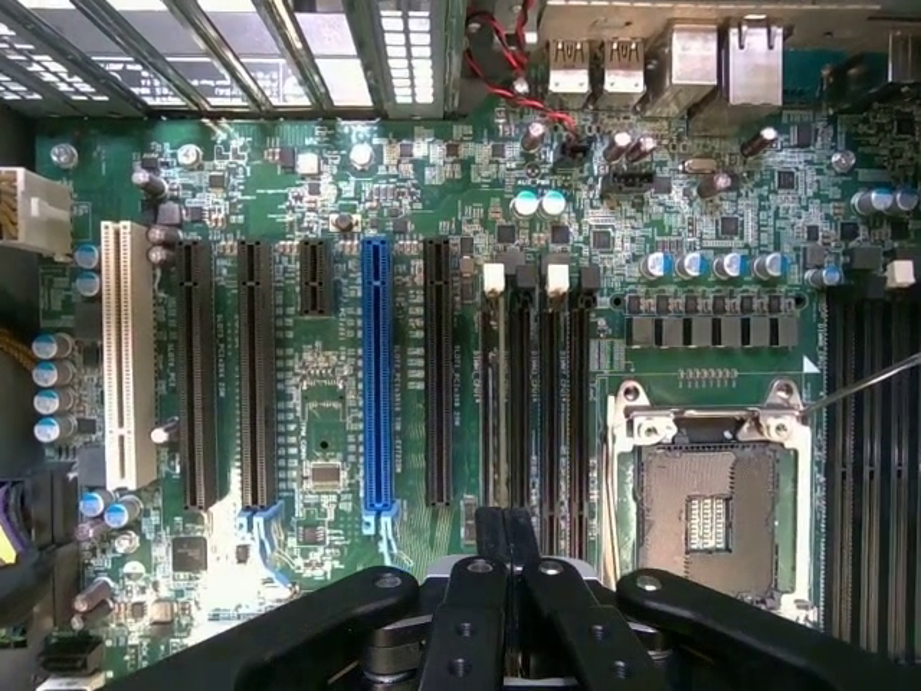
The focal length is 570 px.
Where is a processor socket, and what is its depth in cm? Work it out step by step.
Location: (713, 497)
Edge pixels: (603, 502), (813, 500)
Size in pixels = √((813 - 603)² + (502 - 500)²) = 210 px
True size ≈ 7.8 cm
Depth = focal length × true size / size in pixels = 570 × 7.8 / 210 = 21.2 cm
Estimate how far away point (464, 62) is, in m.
0.181
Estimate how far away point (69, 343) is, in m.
0.191
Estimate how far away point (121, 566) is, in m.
0.195
